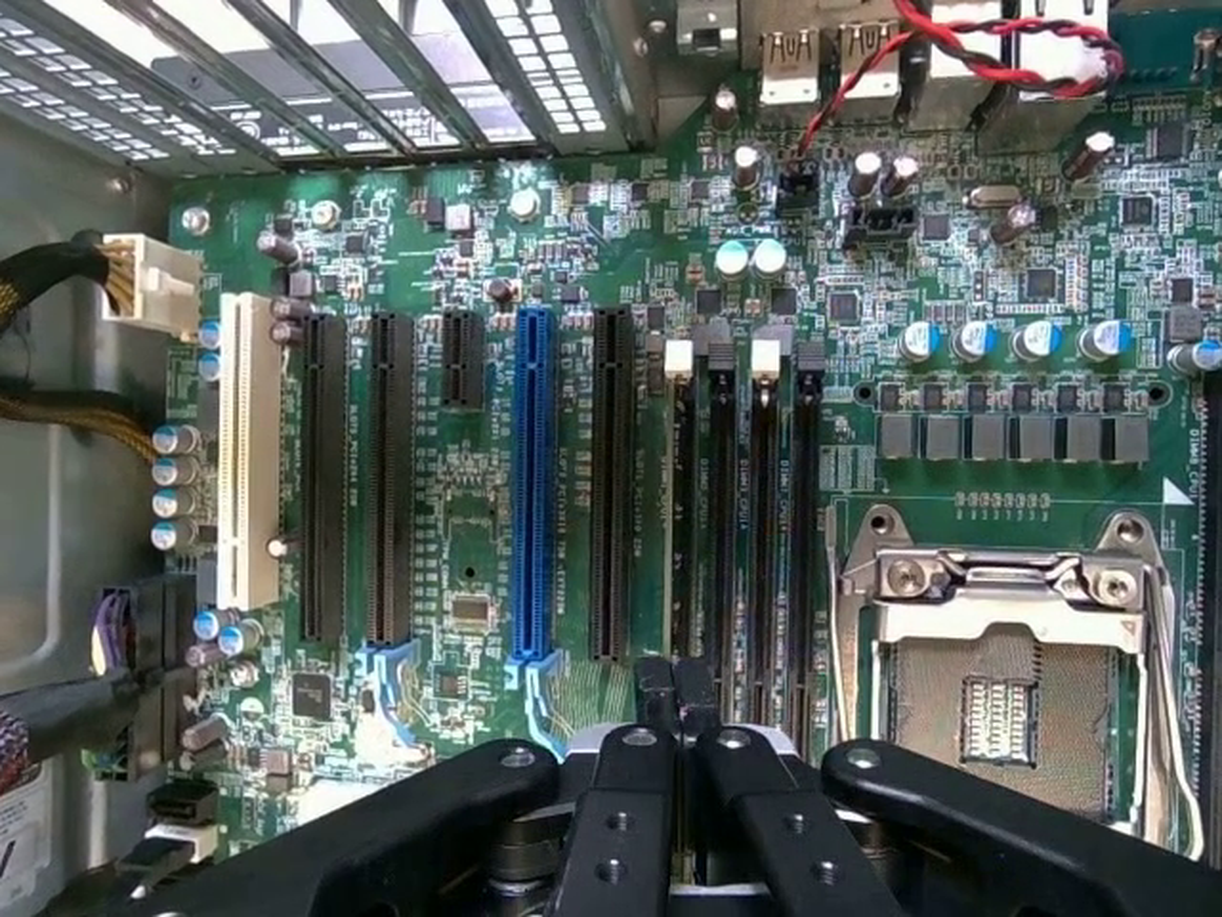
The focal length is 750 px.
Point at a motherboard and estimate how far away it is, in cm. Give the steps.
Location: (846, 421)
Opposite edges: (159, 465), (1205, 463)
Size in the image = √((1205 - 159)² + (465 - 463)²) = 1046 px
Actual size ≈ 27.0 cm
Depth = focal length × actual size / size in the image = 750 × 27.0 / 1046 = 19.4 cm
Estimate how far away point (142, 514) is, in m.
0.218
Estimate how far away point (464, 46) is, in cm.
15.0
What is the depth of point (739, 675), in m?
0.189
